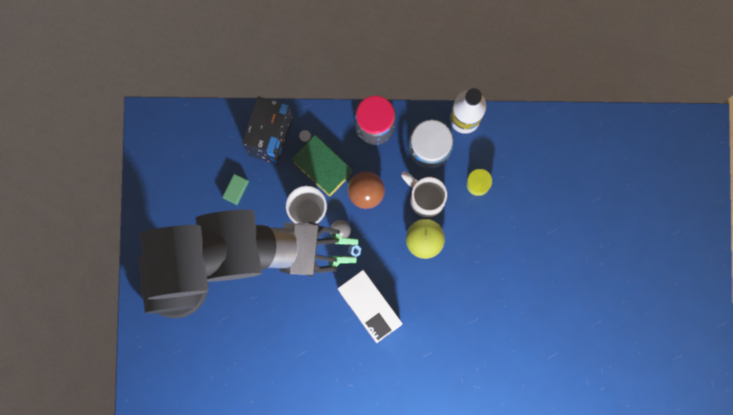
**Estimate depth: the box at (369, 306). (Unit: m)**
The box at (369, 306) sits about 2.76m away.

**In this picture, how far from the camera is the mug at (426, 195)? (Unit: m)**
Estimated at 2.86m.

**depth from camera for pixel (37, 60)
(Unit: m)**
About 3.70m from the camera.

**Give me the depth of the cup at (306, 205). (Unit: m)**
Roughly 2.86m.

